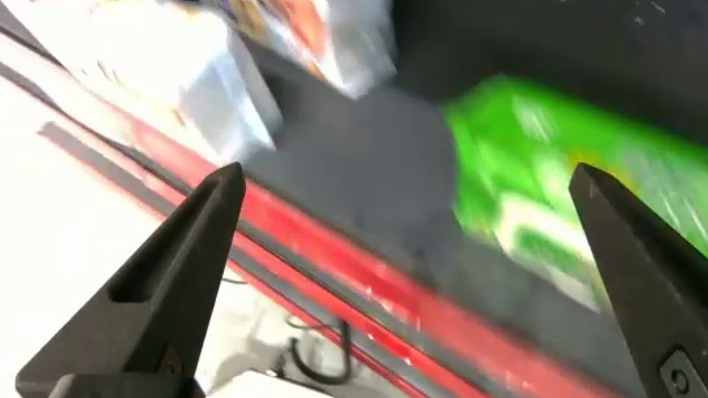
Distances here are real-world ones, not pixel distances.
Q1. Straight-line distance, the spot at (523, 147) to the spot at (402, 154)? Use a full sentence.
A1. A straight line from the spot at (523, 147) to the spot at (402, 154) would be 13.8 centimeters long.

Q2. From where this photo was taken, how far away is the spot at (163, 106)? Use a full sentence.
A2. The spot at (163, 106) appears at a camera distance of 31.4 centimeters.

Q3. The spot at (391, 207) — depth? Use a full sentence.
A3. The spot at (391, 207) sits 32.7 centimeters from the camera.

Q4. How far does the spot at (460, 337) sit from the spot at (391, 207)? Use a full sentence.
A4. The distance from the spot at (391, 207) to the spot at (460, 337) is 10.4 centimeters.

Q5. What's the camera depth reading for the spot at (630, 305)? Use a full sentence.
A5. From the viewpoint of this photo, the spot at (630, 305) is 9.4 centimeters away.

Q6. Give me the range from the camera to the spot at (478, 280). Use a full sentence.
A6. The depth of the spot at (478, 280) is 29.2 centimeters.

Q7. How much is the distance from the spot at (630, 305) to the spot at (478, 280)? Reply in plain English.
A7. Straight-line distance, the spot at (630, 305) to the spot at (478, 280): 20.2 centimeters.

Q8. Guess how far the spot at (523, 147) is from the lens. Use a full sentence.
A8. The camera sees the spot at (523, 147) at a depth of 21.9 centimeters.

